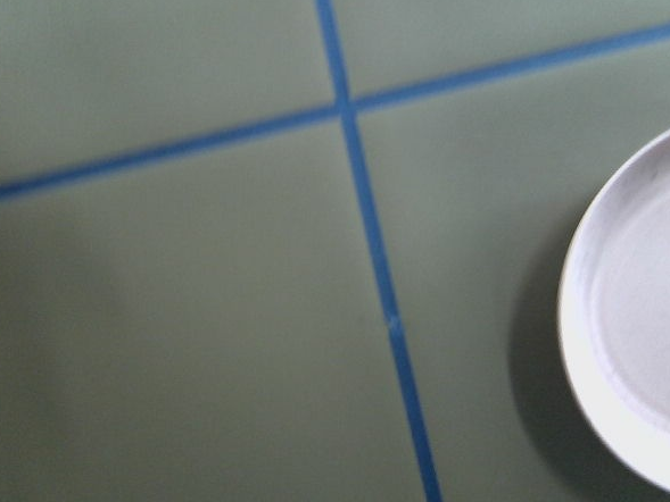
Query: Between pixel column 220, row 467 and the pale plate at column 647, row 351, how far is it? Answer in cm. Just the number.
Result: 27.8
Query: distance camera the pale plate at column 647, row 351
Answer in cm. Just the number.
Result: 33.1
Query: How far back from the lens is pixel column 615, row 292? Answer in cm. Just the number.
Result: 32.9
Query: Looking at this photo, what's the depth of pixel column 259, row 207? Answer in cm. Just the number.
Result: 32.9
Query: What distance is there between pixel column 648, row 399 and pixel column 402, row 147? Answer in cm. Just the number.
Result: 22.0
